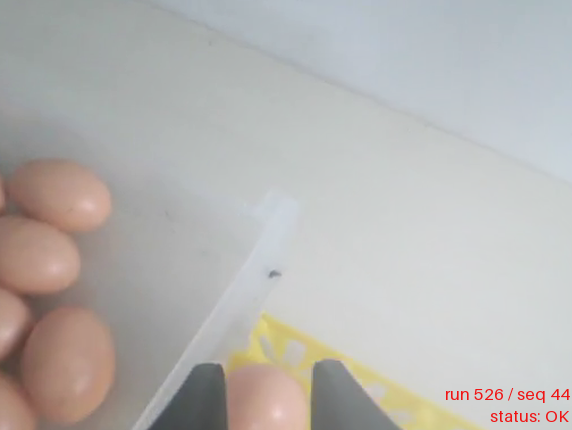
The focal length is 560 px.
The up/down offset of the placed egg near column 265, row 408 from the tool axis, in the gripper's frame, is 73 mm down.
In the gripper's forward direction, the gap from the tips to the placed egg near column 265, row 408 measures 97 mm.
